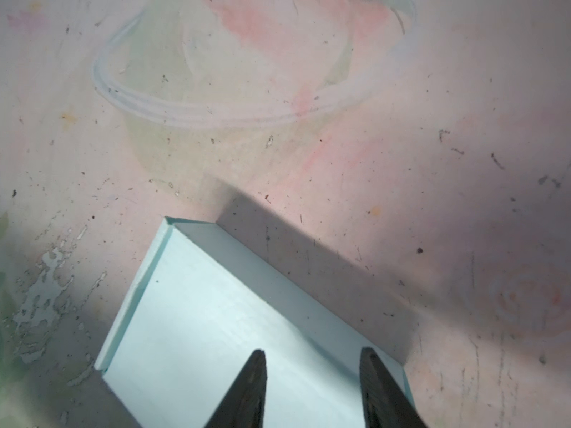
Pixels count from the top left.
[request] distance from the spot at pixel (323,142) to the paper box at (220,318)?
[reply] around 11.6 cm
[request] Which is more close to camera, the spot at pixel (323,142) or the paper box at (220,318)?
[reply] the paper box at (220,318)
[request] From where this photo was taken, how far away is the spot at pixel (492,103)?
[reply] around 12.5 cm
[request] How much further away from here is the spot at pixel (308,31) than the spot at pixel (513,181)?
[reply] around 5.2 cm
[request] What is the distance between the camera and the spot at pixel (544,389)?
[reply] around 10.5 cm
